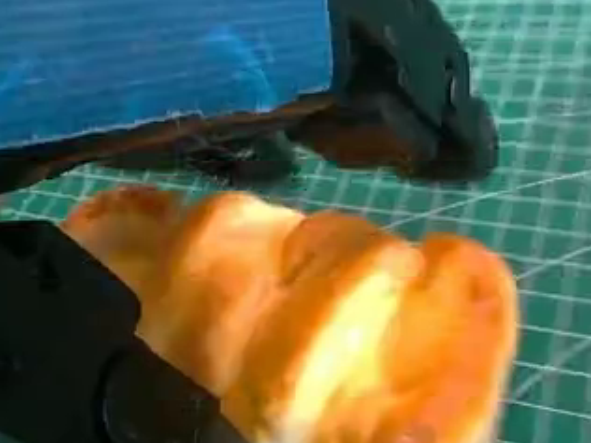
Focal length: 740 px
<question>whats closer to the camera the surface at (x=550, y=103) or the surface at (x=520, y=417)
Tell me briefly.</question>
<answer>The surface at (x=520, y=417) is closer.</answer>
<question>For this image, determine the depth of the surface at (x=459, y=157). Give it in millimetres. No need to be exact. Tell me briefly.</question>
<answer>It's 129 mm away.</answer>
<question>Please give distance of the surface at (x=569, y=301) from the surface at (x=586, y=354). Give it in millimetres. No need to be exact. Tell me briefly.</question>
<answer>I get 14 mm.</answer>
